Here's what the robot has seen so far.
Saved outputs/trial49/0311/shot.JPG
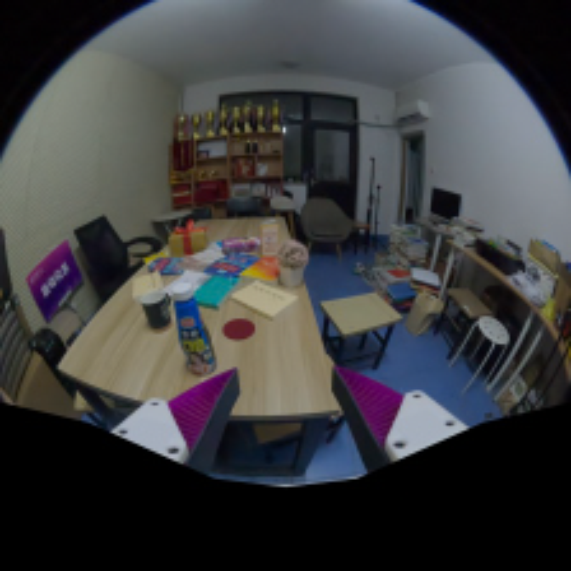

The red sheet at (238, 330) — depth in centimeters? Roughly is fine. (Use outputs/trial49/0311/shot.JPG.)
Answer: About 62 centimetres
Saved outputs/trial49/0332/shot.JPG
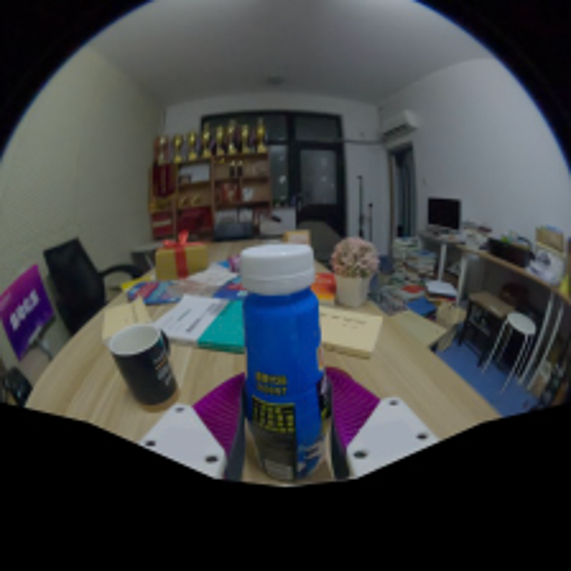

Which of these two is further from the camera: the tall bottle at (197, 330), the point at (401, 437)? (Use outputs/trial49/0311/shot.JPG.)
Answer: The tall bottle at (197, 330)
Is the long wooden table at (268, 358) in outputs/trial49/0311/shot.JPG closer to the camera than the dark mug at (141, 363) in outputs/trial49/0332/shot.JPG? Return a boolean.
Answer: False
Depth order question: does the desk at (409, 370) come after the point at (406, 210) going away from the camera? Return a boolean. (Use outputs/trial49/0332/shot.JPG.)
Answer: False
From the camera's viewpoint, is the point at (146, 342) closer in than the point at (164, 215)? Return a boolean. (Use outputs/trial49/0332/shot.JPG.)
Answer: True
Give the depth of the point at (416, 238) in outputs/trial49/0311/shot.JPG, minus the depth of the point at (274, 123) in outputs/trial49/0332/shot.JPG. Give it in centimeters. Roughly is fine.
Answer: -68 centimetres
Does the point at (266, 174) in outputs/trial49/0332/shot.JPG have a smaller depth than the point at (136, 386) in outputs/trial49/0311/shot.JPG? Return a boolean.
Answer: False
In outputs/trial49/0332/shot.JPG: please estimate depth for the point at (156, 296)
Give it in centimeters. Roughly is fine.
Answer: About 60 centimetres
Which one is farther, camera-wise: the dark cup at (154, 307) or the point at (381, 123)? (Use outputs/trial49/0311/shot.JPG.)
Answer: The point at (381, 123)
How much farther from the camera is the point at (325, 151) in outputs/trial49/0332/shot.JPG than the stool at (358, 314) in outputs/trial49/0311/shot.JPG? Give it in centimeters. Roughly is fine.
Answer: 200 centimetres
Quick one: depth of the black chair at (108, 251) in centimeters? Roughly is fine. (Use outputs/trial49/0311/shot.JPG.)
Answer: About 144 centimetres
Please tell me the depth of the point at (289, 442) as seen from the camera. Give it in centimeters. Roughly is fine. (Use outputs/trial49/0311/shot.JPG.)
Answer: About 98 centimetres
